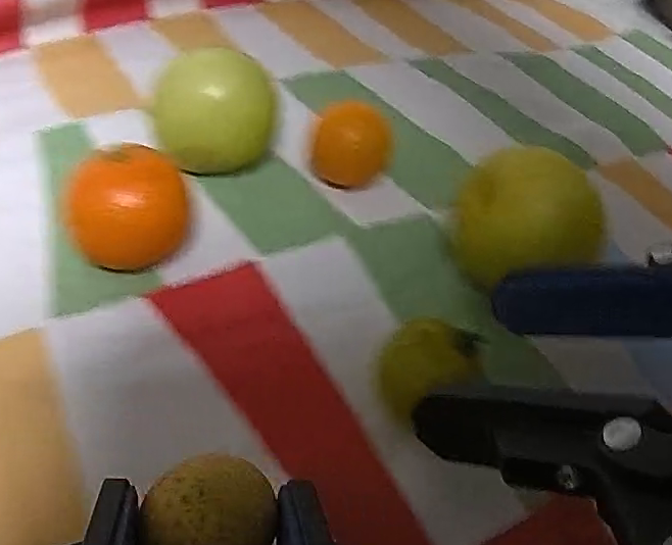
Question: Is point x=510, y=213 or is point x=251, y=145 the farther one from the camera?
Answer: Point x=251, y=145

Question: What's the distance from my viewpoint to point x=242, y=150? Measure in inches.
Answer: 8.9 in

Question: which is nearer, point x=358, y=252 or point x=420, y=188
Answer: Point x=358, y=252

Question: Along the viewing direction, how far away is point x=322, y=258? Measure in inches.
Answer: 8.1 in

